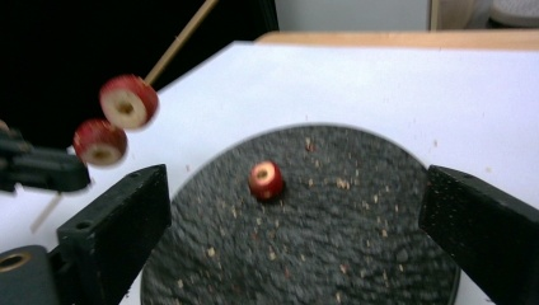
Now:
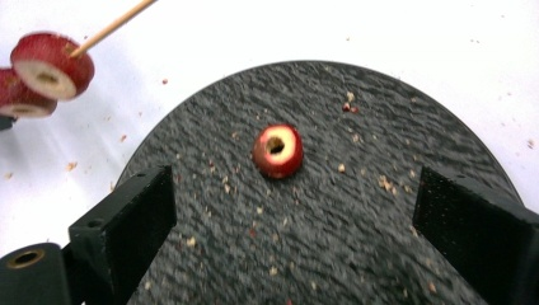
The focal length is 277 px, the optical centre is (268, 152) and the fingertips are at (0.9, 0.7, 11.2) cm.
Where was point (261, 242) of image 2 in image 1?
[262, 241]
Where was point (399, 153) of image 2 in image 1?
[347, 164]
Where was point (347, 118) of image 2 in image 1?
[309, 155]
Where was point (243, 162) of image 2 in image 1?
[244, 196]
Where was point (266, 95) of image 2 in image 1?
[255, 154]
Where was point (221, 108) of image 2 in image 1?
[227, 168]
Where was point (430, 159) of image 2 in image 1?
[366, 162]
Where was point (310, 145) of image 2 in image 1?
[289, 177]
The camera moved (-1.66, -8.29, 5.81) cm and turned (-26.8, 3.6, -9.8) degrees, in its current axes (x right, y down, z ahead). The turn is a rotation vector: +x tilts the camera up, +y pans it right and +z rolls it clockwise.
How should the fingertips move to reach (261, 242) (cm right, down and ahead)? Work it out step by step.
Same point in image 1: (262, 241)
Lens distortion: small
Without the rotation = (262, 241) rotated by (26.8, -3.6, 9.8) degrees = (241, 105)
Disparity in y = 105 - 242 = -137 px
Pixels from centre = 105 - 152 = -47 px
Depth = (focal length * move down - pixels from centre * move ahead) / disparity = (277 * (-8.29) - (-47) * 5.81) / (-137) = (-2296.33 - (-273.07)) / (-137) = -2023.26 / (-137) = 14.8 cm
Right of the camera = (x - centre x) * depth / focal length = (261 - 268) * 14.8 / 277 = -0.4 cm
Down from the camera = (y - centre y) * depth / focal length = (242 - 152) * 14.8 / 277 = 4.8 cm
From the fingertips = (right, down, depth) - fingertips = (-0.4, 4.8, 14.8) - (0.9, 0.7, 11.2) = (-1.3, 4.1, 3.6) cm
Between the fingers? no
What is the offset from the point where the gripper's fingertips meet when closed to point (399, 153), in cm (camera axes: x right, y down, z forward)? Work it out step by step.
Same point in image 1: (347, 164)
Lens distortion: small
Without the rotation = (347, 164) rotated by (26.8, -3.6, 9.8) degrees = (342, 42)
Disparity in y = 42 - 153 = -111 px
Pixels from centre = 42 - 152 = -110 px
Depth = (focal length * move down - pixels from centre * move ahead) / disparity = (277 * (-8.29) - (-110) * 5.81) / (-111) = (-2296.33 - (-639.1)) / (-111) = -1657.23 / (-111) = 14.9 cm
Right of the camera = (x - centre x) * depth / focal length = (399 - 268) * 14.9 / 277 = 7.0 cm
Down from the camera = (y - centre y) * depth / focal length = (153 - 152) * 14.9 / 277 = 0.1 cm
From the fingertips = (right, down, depth) - fingertips = (7.0, 0.1, 14.9) - (0.9, 0.7, 11.2) = (6.1, -0.6, 3.7) cm
Between the fingers? no
